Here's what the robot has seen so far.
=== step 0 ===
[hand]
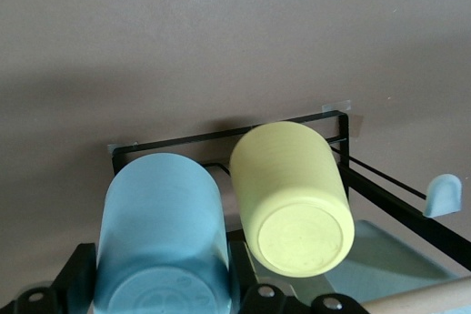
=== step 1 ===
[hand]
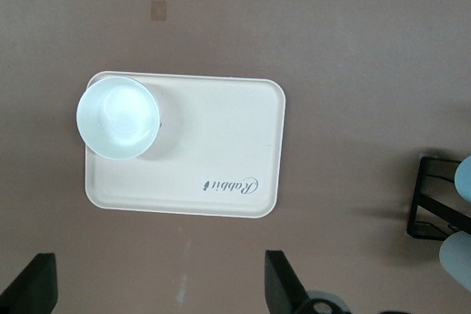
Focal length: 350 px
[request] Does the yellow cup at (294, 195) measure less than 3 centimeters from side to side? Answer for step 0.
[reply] No.
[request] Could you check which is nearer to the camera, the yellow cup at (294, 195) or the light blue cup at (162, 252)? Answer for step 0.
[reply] The nearer one is the light blue cup.
